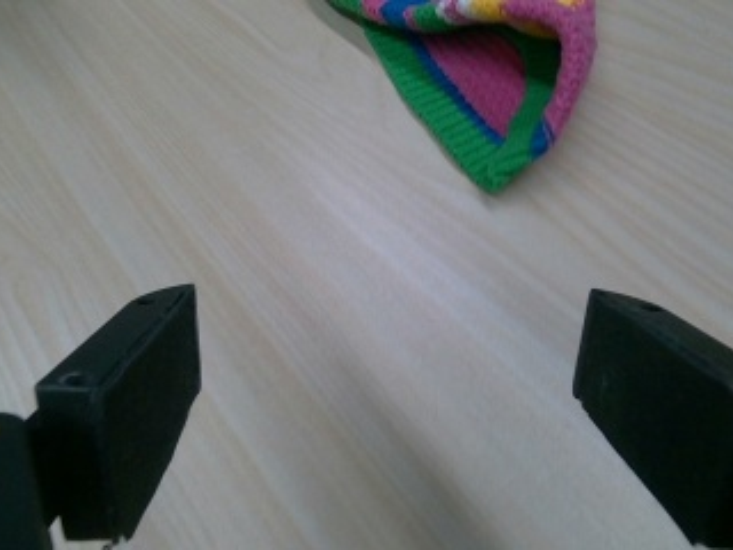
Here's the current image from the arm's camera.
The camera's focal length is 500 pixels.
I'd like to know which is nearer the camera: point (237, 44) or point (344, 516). Point (344, 516) is nearer.
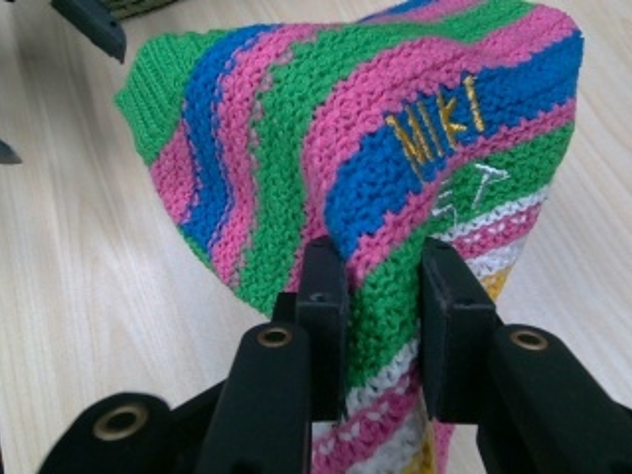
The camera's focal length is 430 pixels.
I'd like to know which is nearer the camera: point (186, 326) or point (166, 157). Point (166, 157) is nearer.
